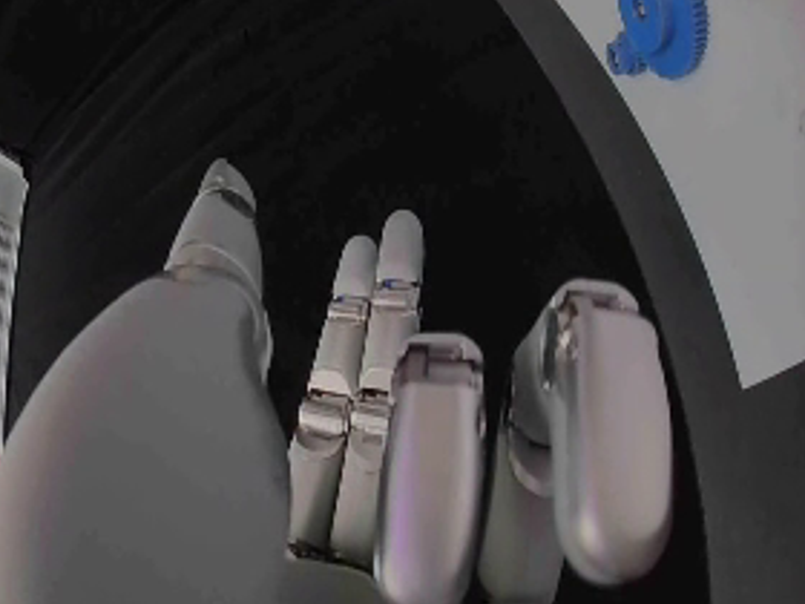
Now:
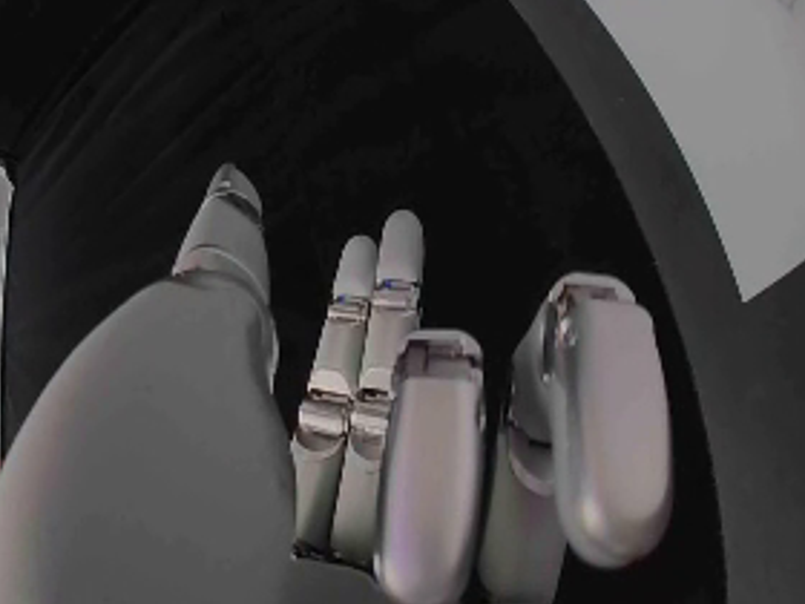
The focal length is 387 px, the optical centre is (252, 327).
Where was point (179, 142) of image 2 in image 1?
[200, 158]
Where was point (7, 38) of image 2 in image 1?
[29, 37]
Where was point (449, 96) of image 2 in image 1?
[470, 138]
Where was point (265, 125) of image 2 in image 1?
[287, 150]
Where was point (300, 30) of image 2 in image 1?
[325, 58]
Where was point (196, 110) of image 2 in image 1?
[218, 128]
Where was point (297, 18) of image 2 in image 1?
[322, 46]
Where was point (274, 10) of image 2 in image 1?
[299, 35]
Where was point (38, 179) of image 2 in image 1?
[54, 179]
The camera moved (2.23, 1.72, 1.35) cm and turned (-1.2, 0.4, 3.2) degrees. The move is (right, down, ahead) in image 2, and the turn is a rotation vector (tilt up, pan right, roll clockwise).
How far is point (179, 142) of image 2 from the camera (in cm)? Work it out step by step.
Same point in image 1: (200, 158)
Lens distortion: too large to triangulate
Depth ≈ 86.8 cm
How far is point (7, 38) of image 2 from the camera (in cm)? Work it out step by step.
Same point in image 1: (29, 37)
Lens distortion: too large to triangulate
Depth ≈ 116.9 cm
